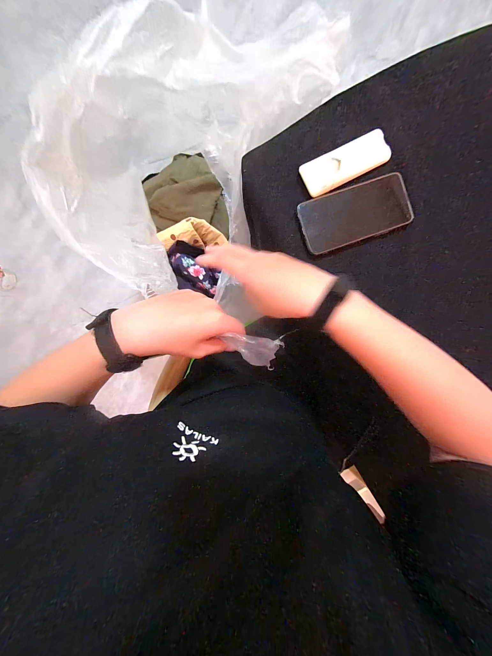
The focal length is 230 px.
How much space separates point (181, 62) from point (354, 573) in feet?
2.519

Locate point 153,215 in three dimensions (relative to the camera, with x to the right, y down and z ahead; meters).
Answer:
(-0.279, -0.342, 0.698)

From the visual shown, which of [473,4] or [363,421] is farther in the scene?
[473,4]

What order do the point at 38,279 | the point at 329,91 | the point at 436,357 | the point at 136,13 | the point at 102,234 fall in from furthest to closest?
the point at 38,279 > the point at 102,234 > the point at 329,91 > the point at 136,13 > the point at 436,357

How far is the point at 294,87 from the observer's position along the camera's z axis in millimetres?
325

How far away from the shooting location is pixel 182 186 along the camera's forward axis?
699 millimetres

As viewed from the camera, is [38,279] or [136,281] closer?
[136,281]

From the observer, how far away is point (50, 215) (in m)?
0.321

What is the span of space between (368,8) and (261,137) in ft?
4.554

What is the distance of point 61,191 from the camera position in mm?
332

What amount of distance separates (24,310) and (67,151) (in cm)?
90.0

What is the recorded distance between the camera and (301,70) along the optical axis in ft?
1.025

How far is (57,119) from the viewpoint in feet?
0.993

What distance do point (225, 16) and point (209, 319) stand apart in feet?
5.348

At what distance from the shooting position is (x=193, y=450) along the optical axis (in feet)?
0.668

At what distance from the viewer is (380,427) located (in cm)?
36.8

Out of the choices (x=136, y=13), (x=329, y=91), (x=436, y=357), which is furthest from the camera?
(x=329, y=91)

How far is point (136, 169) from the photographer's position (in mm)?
824

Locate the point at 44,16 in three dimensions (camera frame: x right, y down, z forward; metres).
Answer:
(-0.967, -1.497, 1.105)

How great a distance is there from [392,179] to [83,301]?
1.233 m

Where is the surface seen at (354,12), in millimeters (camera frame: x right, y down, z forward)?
(473, -1384, 1008)

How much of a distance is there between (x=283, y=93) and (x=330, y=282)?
1.018ft
